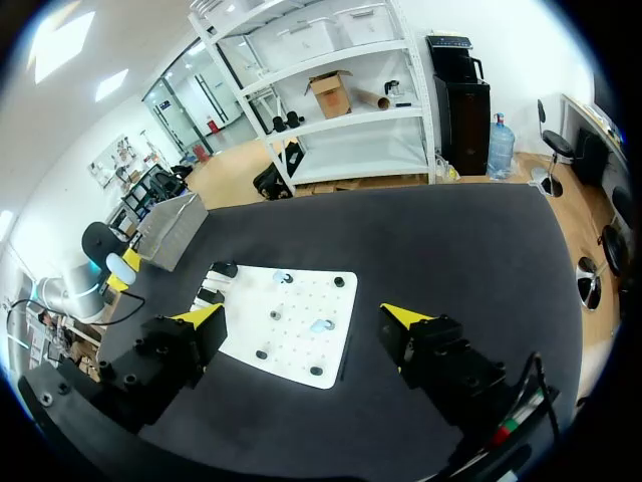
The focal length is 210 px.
what depth is pixel column 154, row 258 at
a) 42.4 cm
b) 78.0 cm
a
In terms of distance to the camera, which is greater: pixel column 370, row 386 or pixel column 192, row 210?
a) pixel column 370, row 386
b) pixel column 192, row 210
b
I want to know how far pixel column 180, row 183 is from the camera.
a) 238.4 cm
b) 113.9 cm
c) 54.4 cm
a
